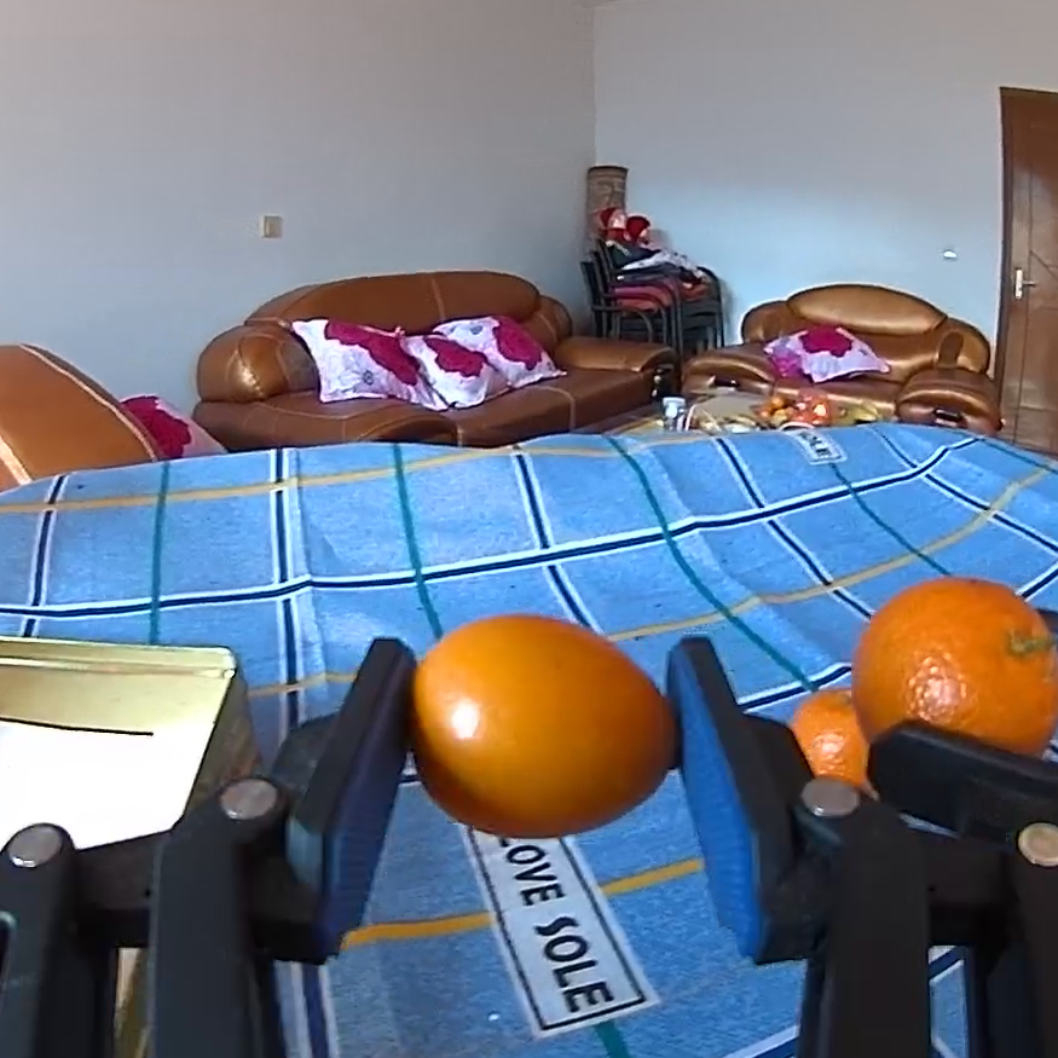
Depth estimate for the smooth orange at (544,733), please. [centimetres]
It's about 9.5 cm away.
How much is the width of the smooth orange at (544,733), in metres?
Close to 0.038 m.
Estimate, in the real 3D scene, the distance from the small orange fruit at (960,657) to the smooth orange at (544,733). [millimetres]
approx 78 mm
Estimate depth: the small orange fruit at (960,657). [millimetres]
114 mm.
